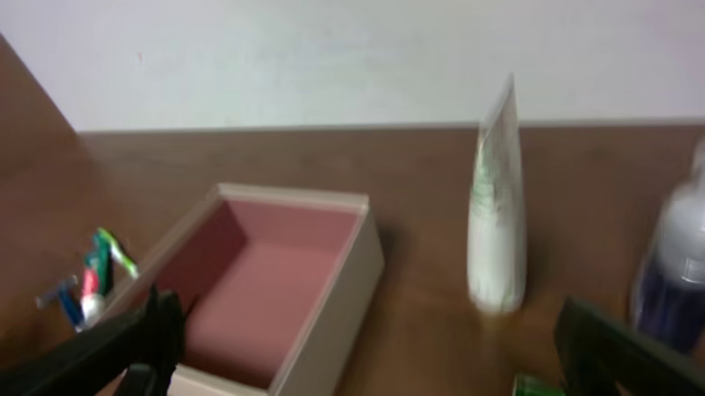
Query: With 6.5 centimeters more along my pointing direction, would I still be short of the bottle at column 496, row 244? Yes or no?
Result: yes
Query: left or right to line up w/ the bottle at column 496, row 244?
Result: right
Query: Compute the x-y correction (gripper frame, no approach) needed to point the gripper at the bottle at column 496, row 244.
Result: 9.2 centimeters to the right, 8.2 centimeters down
